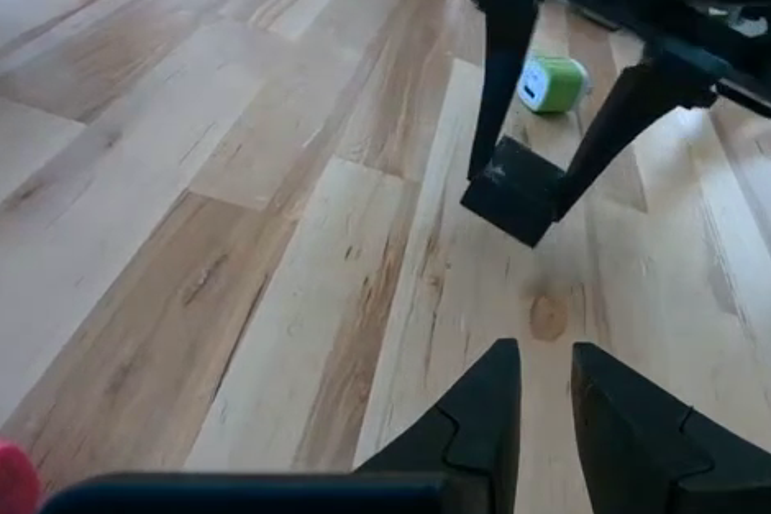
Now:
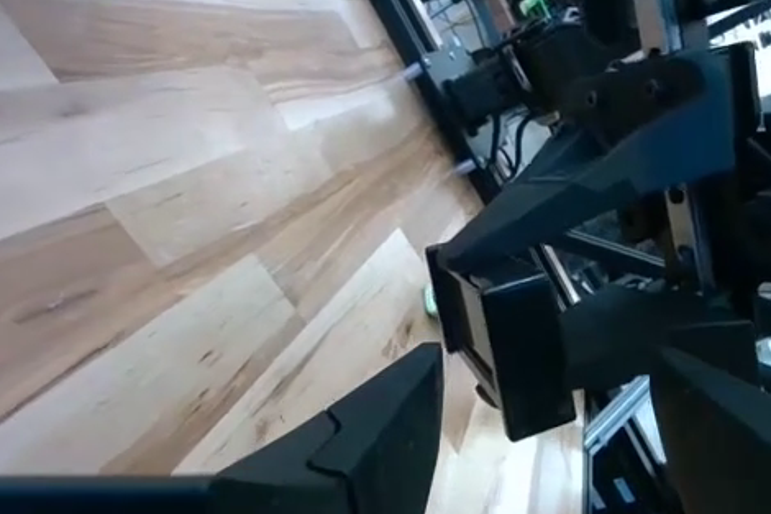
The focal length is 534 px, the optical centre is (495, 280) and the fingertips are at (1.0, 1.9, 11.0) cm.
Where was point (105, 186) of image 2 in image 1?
[178, 177]
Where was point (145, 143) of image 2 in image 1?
[183, 126]
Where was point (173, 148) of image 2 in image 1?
[208, 116]
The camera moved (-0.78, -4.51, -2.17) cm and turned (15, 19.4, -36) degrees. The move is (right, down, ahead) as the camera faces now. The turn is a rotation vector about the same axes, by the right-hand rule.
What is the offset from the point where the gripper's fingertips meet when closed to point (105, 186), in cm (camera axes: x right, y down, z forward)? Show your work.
In image 1: (178, 177)
Lens distortion: small
Without the rotation = (178, 177) rotated by (-15, -19.4, 36) degrees = (30, 41)
Shift in y = 41 - 186 = -145 px
Pixels from centre = 41 - 280 = -239 px
Depth = (focal length * move down - pixels from centre * move ahead) / shift = (534 * (-4.51) - (-239) * (-2.17)) / (-145) = (-2408.34 - 518.63) / (-145) = -2926.97 / (-145) = 20.2 cm
Right of the camera ~ -15.0 cm
Down from the camera ~ -3.6 cm
From the fingertips = (right, down, depth) - fingertips = (-15.0, -3.6, 20.2) - (1.0, 1.9, 11.0) = (-16.0, -5.5, 9.2) cm
Would the fingertips close on that exact spot? no
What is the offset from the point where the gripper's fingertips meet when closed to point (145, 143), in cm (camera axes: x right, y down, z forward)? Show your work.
In image 1: (183, 126)
Lens distortion: small
Without the rotation = (183, 126) rotated by (-15, -19.4, 36) degrees = (84, 8)
Shift in y = 8 - 143 = -135 px
Pixels from centre = 8 - 280 = -272 px
Depth = (focal length * move down - pixels from centre * move ahead) / shift = (534 * (-4.51) - (-272) * (-2.17)) / (-135) = (-2408.34 - 590.24) / (-135) = -2998.58 / (-135) = 22.2 cm
Right of the camera ~ -14.8 cm
Down from the camera ~ -5.8 cm
From the fingertips = (right, down, depth) - fingertips = (-14.8, -5.8, 22.2) - (1.0, 1.9, 11.0) = (-15.8, -7.7, 11.2) cm
Would the fingertips close on that exact spot? no
